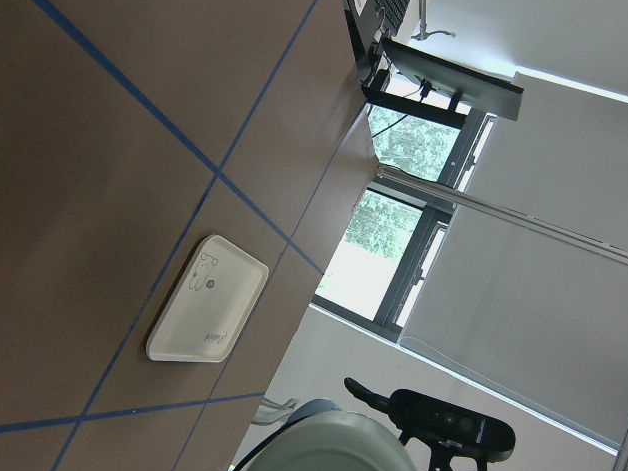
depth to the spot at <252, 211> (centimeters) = 85.9
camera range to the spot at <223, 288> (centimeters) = 87.4
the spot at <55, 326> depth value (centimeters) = 54.0
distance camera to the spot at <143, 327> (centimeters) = 69.6
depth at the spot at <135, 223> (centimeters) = 59.3
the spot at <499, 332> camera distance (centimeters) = 225.0
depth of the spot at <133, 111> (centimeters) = 51.7
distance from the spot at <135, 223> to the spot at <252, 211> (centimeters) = 29.1
